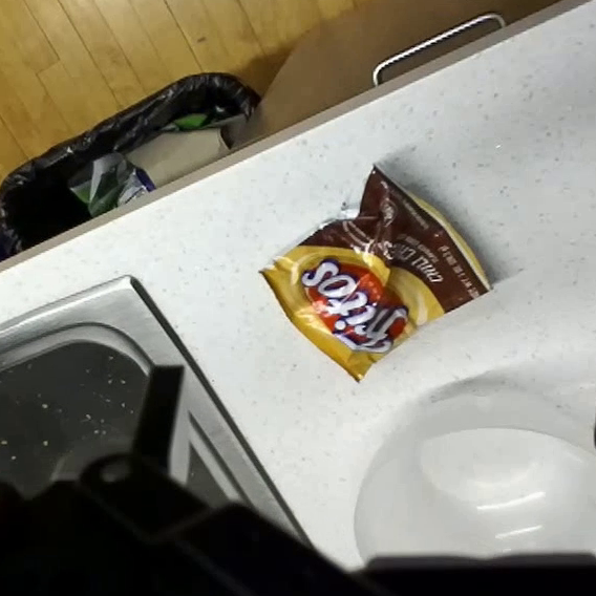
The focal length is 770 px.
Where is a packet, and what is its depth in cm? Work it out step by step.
Location: (384, 270)
Edges: (310, 339), (443, 218)
Span in pixels = √((443 − 310)² + (339 − 218)²) = 180 px
Physical span ≈ 12.2 cm
Distance = focal length × physical span ÷ span in pixels = 770 × 12.2 ÷ 180 = 52.2 cm
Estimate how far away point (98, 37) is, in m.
1.41
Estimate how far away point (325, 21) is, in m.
1.31
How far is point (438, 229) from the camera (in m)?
0.51
